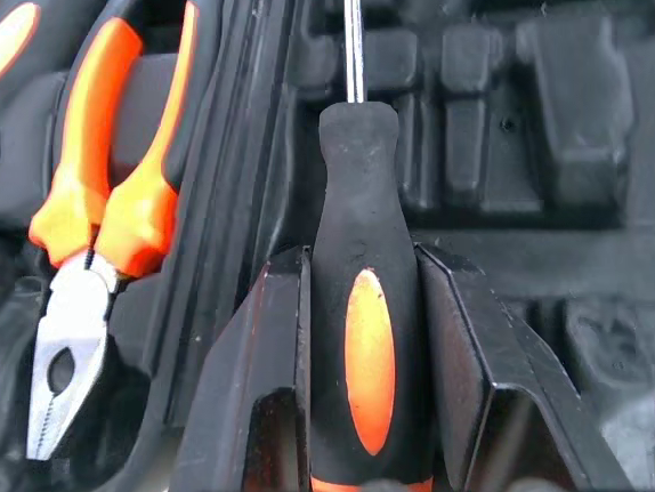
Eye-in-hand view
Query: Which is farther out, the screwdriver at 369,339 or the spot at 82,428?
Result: spot at 82,428
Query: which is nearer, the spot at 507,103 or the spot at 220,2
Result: spot at 507,103
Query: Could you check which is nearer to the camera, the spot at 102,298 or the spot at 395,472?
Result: spot at 395,472
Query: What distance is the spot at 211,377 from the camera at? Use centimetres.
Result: 6
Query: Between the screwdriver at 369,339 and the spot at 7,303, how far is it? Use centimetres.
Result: 10
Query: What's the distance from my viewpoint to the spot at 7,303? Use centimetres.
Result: 12
